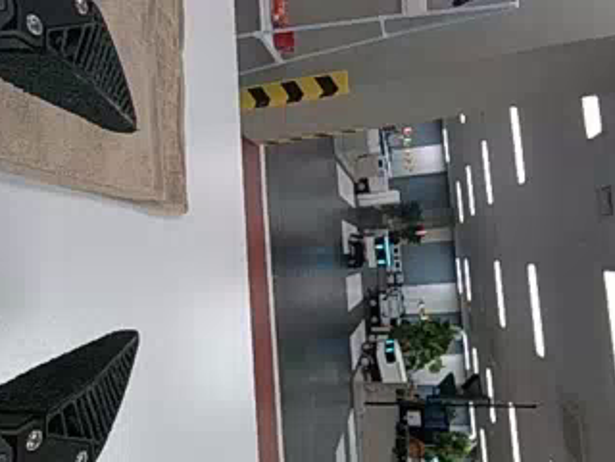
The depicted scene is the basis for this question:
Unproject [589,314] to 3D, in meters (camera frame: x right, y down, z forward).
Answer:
(2.818, 0.839, 4.199)

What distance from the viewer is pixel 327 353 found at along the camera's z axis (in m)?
4.851

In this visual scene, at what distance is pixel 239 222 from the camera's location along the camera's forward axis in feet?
1.902

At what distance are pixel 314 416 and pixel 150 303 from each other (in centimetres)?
403.0

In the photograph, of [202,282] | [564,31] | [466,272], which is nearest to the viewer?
[202,282]

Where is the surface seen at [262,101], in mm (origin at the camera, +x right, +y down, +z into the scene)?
(-254, -725, 2323)

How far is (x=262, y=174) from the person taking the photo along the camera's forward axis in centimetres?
320.0

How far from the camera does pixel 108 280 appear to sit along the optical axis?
0.321 meters

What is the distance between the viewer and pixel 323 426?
431.0 cm

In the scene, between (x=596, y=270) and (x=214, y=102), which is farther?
(x=596, y=270)

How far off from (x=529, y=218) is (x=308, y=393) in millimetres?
4118

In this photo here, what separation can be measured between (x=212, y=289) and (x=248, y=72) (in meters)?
2.010

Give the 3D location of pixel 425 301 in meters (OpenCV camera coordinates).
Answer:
(2.751, 1.640, 9.795)

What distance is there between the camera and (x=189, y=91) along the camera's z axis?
0.471 m

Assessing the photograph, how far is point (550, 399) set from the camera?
18.549 feet

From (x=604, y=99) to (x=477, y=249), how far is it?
5687 mm

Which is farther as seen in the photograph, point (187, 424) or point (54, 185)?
point (187, 424)

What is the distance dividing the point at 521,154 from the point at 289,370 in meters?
4.694

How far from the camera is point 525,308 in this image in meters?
6.609

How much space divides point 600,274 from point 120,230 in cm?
453.5

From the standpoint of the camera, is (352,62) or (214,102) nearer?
(214,102)

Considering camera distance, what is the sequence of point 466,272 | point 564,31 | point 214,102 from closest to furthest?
point 214,102
point 564,31
point 466,272

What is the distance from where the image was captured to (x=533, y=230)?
579.2 centimetres
